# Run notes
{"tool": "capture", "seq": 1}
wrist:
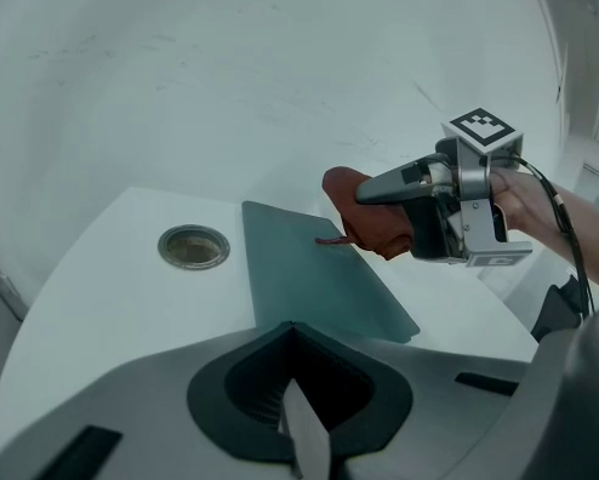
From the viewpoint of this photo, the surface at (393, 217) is 18.5 cm away.
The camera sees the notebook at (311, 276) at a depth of 18.1 cm.
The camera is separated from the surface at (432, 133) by 32.8 cm.
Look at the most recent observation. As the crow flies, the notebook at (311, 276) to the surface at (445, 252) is 15.1 cm.
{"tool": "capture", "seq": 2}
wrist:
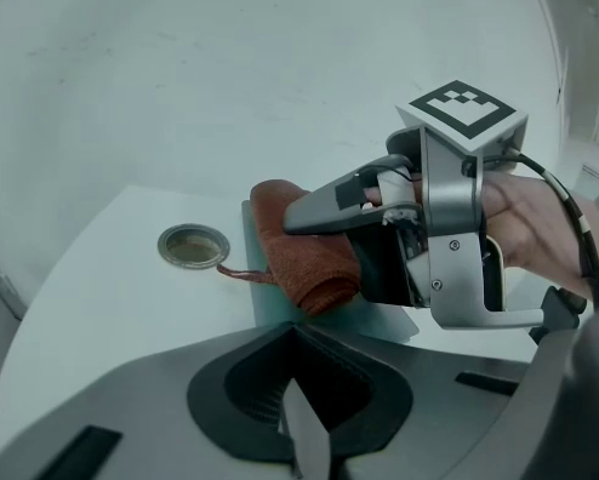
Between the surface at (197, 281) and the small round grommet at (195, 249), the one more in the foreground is the surface at (197, 281).
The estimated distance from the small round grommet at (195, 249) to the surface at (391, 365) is 18.1 cm.
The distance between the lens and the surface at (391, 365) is 6.1 cm.
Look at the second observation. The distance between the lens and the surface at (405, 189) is 10.4 cm.
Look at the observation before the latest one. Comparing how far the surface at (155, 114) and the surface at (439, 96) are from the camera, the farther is the surface at (439, 96).
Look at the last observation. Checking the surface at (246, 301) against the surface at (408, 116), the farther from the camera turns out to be the surface at (246, 301).
